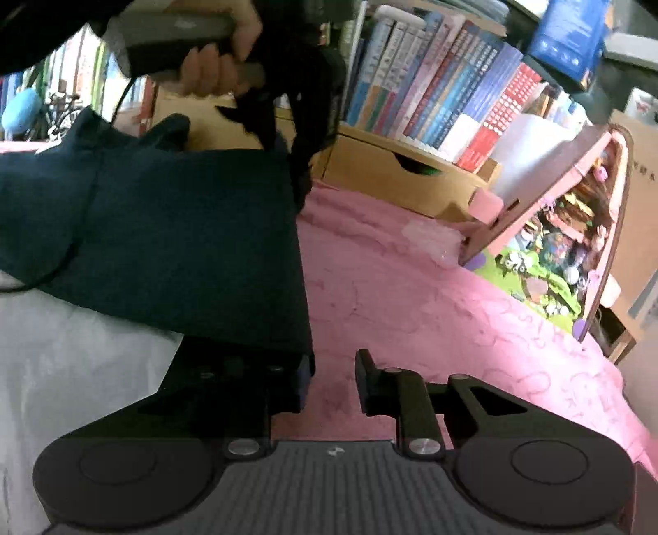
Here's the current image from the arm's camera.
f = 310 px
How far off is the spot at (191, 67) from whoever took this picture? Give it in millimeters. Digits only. 142
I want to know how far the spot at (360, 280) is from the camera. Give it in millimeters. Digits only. 243
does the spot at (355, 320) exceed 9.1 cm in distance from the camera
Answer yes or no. Yes.
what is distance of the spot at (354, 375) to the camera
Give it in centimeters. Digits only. 17.1
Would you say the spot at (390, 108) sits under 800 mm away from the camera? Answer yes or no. Yes.
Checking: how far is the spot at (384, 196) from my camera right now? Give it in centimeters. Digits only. 39.0
